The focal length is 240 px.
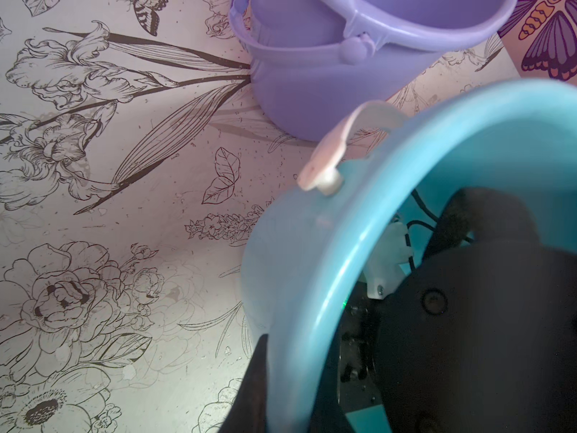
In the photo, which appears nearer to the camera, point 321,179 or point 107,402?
point 321,179

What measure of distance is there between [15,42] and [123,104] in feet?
0.389

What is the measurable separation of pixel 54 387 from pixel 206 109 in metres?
0.287

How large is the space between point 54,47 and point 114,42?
0.057 meters

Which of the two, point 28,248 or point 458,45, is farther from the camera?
point 28,248

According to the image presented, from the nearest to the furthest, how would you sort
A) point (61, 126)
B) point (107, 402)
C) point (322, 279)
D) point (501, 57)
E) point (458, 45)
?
point (322, 279)
point (458, 45)
point (107, 402)
point (61, 126)
point (501, 57)

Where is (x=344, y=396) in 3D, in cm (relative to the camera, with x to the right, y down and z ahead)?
(3.4, 10.3, 15.0)

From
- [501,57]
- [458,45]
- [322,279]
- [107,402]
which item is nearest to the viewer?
[322,279]

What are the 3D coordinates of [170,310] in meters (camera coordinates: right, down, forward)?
(-0.117, 0.086, 0.240)

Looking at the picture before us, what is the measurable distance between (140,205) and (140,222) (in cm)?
1.7

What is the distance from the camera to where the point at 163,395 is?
0.743ft

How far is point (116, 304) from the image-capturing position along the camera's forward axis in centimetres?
23.0

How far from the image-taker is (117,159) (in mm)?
252

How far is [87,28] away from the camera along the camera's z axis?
26.7 cm

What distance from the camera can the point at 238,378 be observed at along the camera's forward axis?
24.4 cm

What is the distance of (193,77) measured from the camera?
288 millimetres

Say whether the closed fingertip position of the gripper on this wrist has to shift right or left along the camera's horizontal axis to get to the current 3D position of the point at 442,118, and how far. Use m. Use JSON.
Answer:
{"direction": "right", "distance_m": 0.041}

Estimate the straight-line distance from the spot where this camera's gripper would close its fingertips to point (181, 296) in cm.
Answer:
18.5

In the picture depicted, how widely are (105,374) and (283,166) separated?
0.849 ft

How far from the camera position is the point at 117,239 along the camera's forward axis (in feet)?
0.784

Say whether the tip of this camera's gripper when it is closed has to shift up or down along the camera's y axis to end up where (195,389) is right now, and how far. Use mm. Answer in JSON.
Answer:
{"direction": "down", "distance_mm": 105}

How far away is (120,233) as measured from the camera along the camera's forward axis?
24.0 cm

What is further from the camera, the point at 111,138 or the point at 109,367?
the point at 111,138

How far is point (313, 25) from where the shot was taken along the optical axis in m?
0.164

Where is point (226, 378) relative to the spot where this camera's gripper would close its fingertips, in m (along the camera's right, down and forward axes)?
(-0.061, 0.101, 0.146)

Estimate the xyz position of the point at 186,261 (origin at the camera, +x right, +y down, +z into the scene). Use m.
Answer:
(-0.106, 0.043, 0.251)

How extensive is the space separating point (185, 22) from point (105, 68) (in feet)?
0.359
